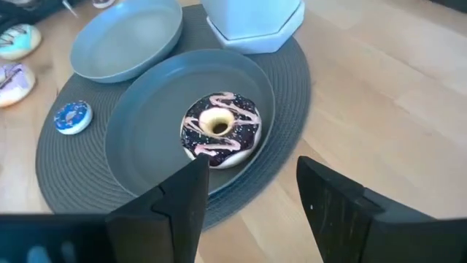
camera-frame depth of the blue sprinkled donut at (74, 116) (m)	0.308
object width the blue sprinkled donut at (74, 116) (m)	0.050
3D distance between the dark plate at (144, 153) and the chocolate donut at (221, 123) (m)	0.097
